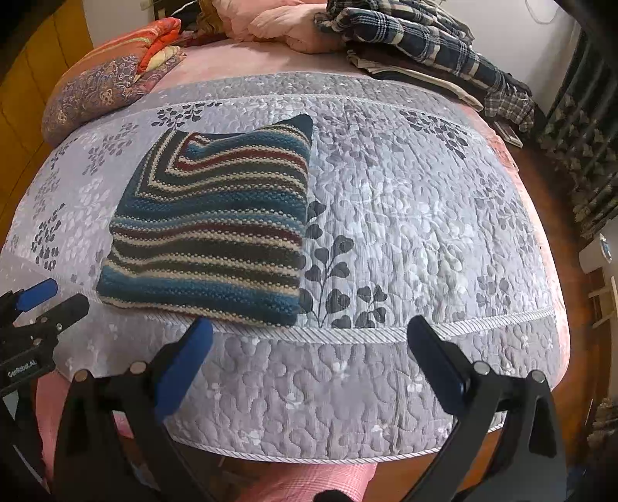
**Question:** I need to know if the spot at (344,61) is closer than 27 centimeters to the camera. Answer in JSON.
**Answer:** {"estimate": false}

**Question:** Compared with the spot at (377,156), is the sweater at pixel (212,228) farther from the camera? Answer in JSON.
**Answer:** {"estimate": false}

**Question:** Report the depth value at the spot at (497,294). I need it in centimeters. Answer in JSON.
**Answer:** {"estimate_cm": 28.2}

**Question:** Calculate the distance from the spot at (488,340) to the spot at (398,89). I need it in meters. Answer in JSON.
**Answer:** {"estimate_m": 0.692}

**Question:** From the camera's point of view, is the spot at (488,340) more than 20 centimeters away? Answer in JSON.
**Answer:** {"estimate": true}

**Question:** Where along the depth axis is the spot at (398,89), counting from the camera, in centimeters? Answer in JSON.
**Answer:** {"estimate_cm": 55.7}

